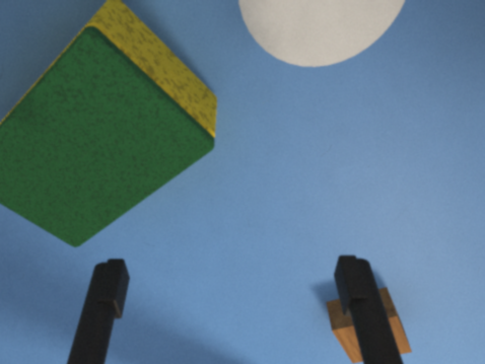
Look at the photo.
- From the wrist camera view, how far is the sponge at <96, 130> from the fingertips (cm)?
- 7 cm
